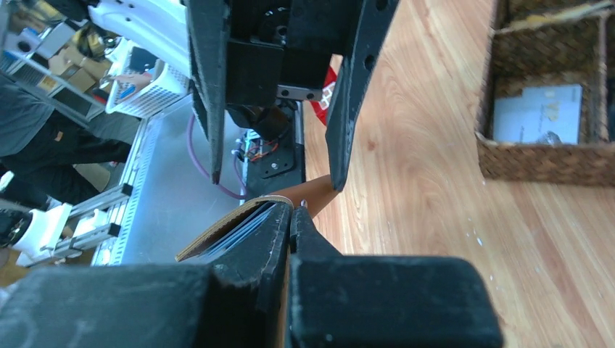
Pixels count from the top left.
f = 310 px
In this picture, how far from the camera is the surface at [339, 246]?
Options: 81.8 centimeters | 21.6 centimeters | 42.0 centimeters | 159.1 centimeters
42.0 centimeters
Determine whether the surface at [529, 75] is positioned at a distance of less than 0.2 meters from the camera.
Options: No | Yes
No
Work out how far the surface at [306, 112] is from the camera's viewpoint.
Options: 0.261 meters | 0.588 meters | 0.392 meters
0.588 meters
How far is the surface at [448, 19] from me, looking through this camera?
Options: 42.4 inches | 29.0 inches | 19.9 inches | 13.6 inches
19.9 inches
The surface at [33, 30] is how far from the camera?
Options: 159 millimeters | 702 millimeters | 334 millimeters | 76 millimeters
702 millimeters
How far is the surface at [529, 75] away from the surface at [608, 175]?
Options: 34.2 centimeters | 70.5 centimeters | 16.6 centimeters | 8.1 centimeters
16.6 centimeters
